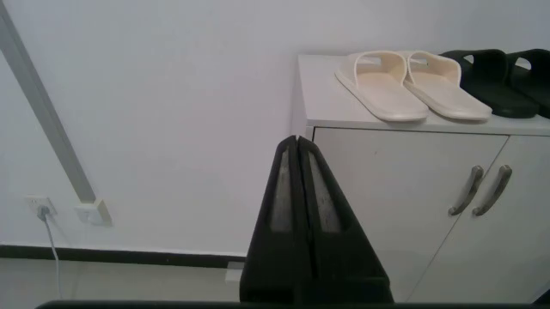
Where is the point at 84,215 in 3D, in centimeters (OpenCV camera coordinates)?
(-48.7, 14.7, 72.0)

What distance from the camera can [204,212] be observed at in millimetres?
739

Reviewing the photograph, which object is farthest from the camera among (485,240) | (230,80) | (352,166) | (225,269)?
(225,269)

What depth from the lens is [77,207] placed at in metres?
0.704

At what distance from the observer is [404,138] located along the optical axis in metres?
0.310

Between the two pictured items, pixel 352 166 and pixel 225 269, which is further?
pixel 225 269

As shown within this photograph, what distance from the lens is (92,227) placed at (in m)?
0.779

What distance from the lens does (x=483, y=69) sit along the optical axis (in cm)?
40.2

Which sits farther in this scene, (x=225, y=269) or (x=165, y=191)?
(x=225, y=269)

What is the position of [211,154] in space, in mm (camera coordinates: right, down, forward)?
(-136, -10, 631)

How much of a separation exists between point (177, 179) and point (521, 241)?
0.666 meters

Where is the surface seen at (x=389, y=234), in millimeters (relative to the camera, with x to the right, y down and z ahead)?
(174, 113, 411)

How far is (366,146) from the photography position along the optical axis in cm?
31.4

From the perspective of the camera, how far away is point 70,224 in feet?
2.534

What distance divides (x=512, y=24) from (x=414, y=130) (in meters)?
0.387

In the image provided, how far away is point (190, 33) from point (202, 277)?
2.248 feet

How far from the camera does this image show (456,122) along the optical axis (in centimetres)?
30.9

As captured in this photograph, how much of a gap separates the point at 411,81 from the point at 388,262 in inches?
11.46

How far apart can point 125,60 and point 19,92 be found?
0.236 m

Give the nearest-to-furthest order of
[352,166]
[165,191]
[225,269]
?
1. [352,166]
2. [165,191]
3. [225,269]

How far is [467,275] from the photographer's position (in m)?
0.478

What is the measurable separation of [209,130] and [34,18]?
348 millimetres

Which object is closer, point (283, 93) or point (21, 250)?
point (283, 93)
